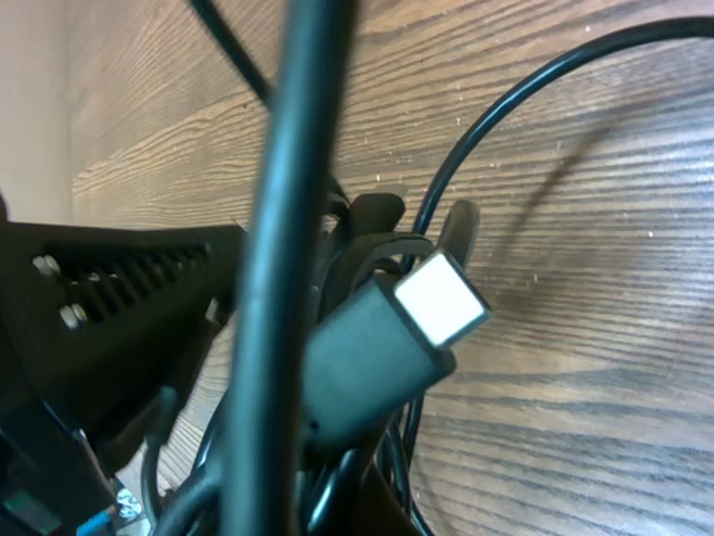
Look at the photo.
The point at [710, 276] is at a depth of 154 mm.
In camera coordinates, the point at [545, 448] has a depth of 194 mm.
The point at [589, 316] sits 180 mm from the camera.
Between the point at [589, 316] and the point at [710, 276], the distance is 38 mm.
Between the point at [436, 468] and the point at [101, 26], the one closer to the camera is the point at [436, 468].
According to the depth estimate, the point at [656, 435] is 166 mm from the camera.
